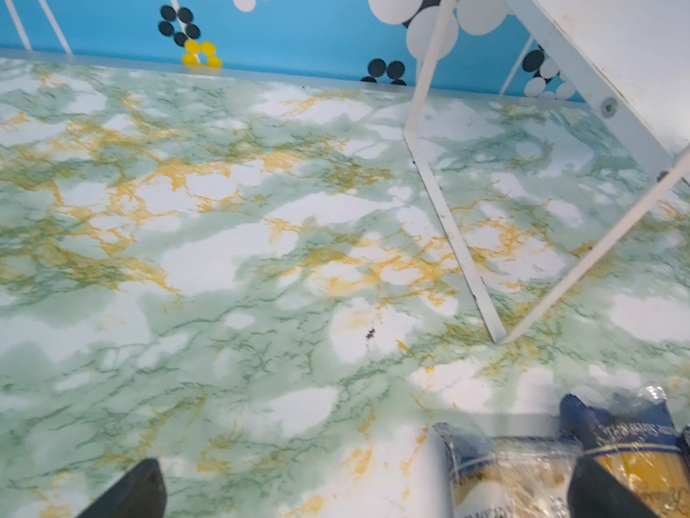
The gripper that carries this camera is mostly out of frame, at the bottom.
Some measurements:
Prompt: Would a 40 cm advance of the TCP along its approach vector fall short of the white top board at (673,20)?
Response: No.

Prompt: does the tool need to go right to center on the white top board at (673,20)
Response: Yes.

